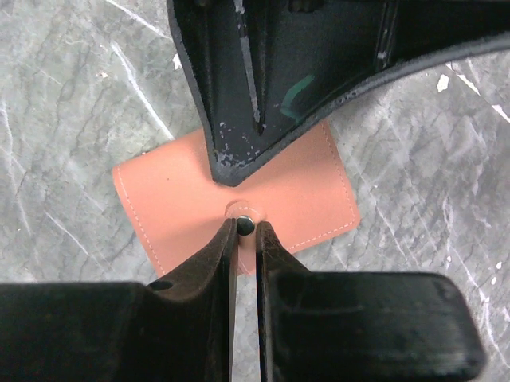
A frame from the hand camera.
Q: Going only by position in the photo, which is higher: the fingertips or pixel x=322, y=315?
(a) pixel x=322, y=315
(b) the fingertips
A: b
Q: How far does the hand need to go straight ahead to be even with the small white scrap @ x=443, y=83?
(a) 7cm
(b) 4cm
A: a
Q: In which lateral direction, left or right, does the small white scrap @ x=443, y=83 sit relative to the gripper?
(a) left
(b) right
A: b
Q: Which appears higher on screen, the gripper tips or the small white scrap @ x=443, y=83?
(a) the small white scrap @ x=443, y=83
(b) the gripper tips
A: a
